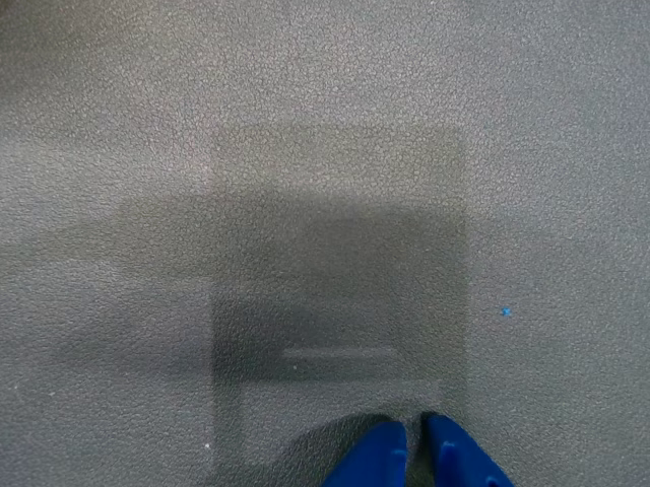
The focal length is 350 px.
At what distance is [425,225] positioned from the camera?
92 millimetres

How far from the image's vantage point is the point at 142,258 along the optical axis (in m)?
0.088

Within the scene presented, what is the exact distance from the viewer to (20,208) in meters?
0.087

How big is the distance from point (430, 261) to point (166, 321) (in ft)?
0.225

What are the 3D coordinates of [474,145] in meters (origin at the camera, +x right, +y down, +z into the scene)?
(0.040, -0.027, 0.092)

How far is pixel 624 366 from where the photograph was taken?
3.70 inches

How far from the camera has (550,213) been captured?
0.093 m

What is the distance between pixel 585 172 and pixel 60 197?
0.443ft

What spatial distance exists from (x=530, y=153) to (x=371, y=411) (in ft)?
0.260

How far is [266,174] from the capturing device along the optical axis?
0.090 metres

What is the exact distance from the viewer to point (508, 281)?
0.304 feet

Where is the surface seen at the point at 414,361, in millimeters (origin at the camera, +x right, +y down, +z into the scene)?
(24, 29, 91)

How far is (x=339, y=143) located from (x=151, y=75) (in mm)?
50

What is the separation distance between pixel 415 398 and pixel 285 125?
0.255 ft

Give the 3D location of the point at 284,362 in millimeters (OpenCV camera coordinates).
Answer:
(-10, 29, 90)

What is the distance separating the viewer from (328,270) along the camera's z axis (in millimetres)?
90

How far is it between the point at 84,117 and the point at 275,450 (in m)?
0.096

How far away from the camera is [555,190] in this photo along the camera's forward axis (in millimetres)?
93
